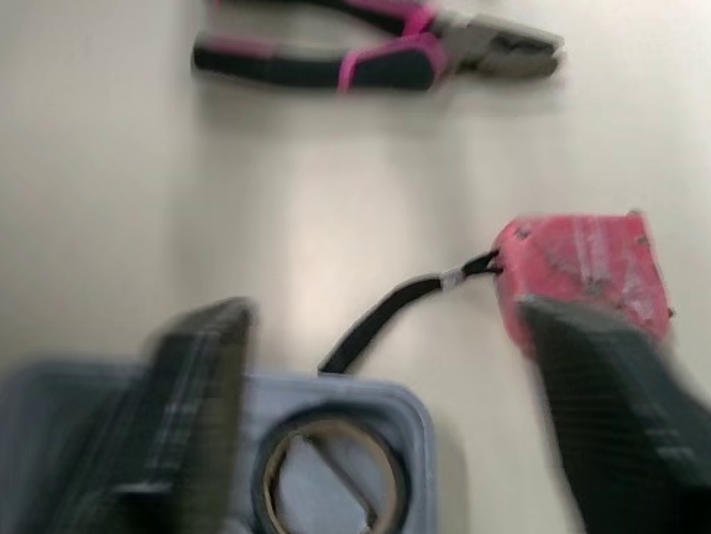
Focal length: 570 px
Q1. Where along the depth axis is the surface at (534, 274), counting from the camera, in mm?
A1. About 188 millimeters

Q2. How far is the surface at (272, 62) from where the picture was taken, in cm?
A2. About 20.8 centimeters

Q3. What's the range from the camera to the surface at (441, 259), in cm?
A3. About 19.9 centimeters

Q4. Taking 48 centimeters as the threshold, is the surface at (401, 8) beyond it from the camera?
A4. Nope

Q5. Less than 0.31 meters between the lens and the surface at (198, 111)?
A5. Yep

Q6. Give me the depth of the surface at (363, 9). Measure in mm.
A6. About 230 millimeters

